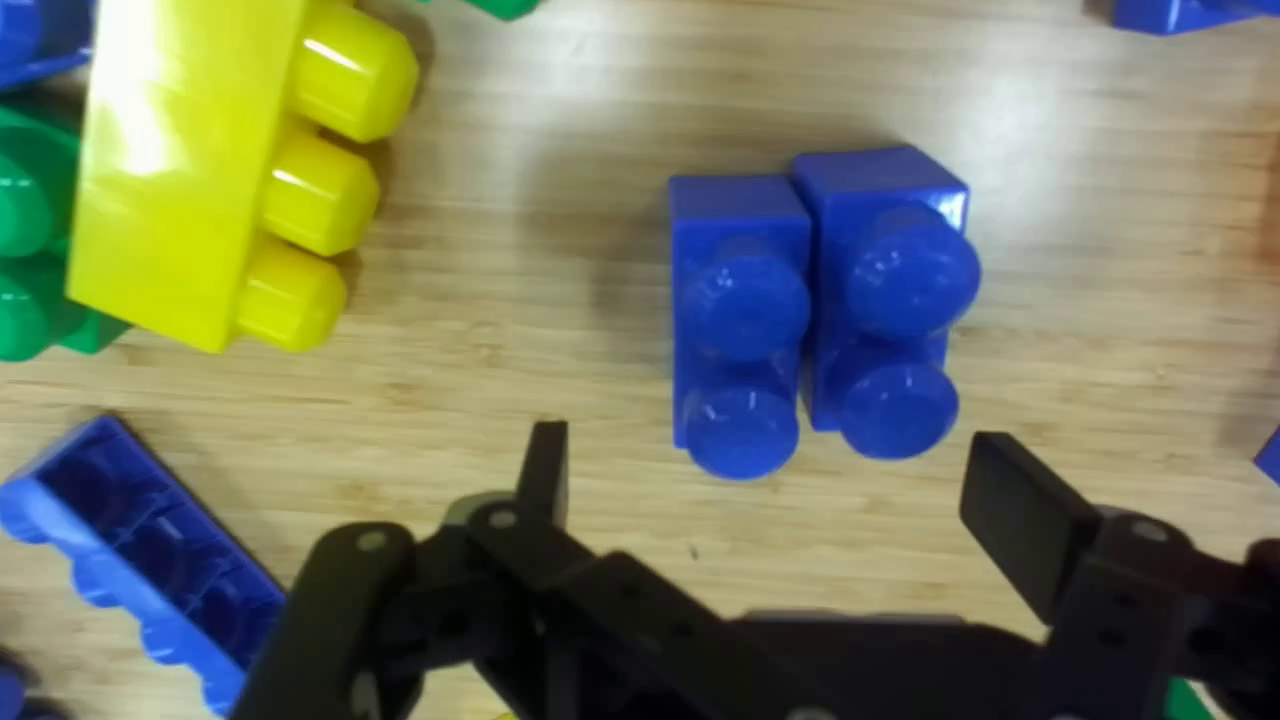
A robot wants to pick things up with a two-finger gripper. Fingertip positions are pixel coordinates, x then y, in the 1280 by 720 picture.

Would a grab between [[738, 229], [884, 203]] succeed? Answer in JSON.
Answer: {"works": false, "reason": "too_narrow"}

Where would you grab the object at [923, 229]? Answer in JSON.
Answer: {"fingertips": [[636, 379], [986, 245]]}

